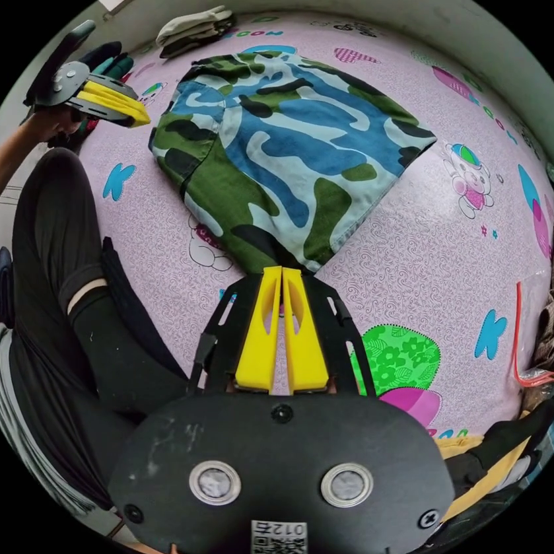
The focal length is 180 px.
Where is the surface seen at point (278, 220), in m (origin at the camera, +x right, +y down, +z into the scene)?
(0.001, -0.058, 0.184)

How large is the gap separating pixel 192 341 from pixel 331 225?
0.222 meters

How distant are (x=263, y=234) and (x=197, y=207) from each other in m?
0.086

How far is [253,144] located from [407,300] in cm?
25.5

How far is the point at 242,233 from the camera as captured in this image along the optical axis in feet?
0.620

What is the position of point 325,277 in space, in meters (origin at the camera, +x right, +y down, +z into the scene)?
(0.054, 0.001, 0.204)

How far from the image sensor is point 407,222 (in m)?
0.190

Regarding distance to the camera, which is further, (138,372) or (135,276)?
(135,276)

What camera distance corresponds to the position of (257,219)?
18.8cm

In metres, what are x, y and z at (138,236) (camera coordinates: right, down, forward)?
(-0.220, -0.061, 0.242)

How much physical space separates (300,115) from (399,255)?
0.201 m

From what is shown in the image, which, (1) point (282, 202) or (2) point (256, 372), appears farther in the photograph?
(1) point (282, 202)

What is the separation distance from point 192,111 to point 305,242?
0.786 feet

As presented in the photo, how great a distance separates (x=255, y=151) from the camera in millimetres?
174

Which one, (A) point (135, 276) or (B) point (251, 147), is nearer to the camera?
(B) point (251, 147)

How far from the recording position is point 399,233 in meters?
0.192

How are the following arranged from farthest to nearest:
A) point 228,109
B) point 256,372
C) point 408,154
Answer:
point 228,109, point 408,154, point 256,372

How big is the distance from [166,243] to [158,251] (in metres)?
0.019

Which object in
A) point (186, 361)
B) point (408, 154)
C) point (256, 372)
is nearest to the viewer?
point (256, 372)

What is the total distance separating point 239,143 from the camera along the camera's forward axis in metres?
0.176

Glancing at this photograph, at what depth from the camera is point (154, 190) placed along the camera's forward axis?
0.788 ft

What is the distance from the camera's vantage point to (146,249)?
0.782ft

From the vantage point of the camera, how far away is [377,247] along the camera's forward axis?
0.643 feet
